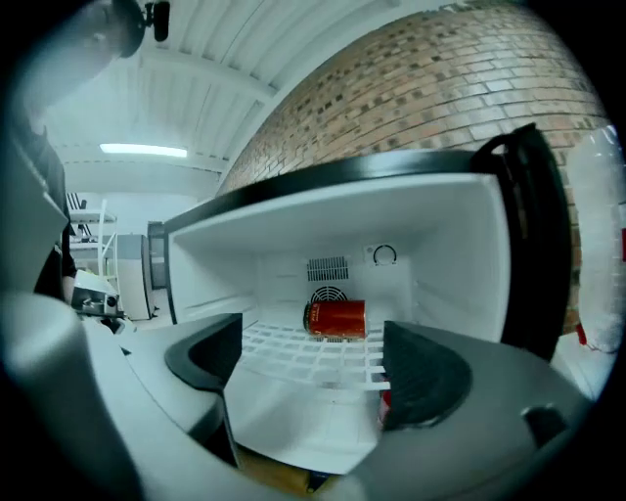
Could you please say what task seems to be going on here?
The gripper seems to be picking up or placing a red can in a small fridge.
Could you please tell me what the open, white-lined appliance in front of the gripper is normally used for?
Keeping food and drinks cold
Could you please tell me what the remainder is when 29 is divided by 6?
The remainder is 5, since 6 times 4 is 24.
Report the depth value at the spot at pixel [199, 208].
15.8cm
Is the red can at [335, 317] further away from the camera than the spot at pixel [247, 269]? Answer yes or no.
no
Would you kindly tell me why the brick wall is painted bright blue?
It isn't blue; it's brownish tan.
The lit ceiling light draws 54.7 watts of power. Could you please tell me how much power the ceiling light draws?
54.7 watts
